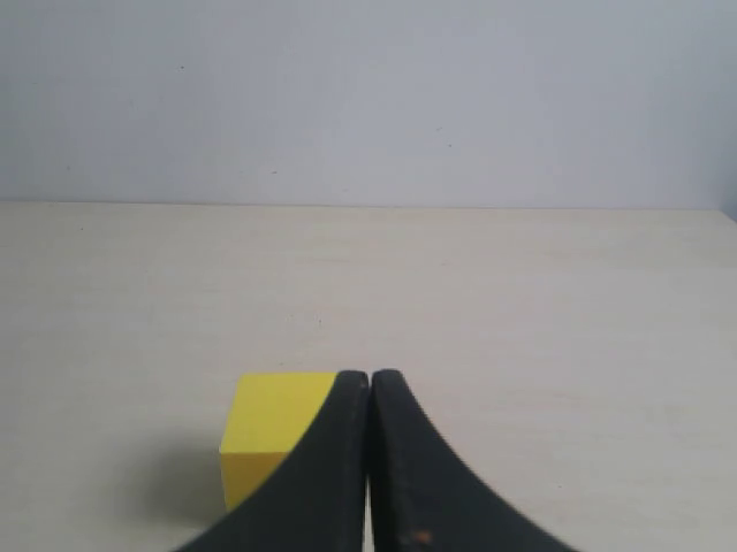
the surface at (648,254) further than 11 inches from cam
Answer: yes
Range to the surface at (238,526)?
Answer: approximately 2.5 inches
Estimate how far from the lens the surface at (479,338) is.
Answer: approximately 17.3 inches
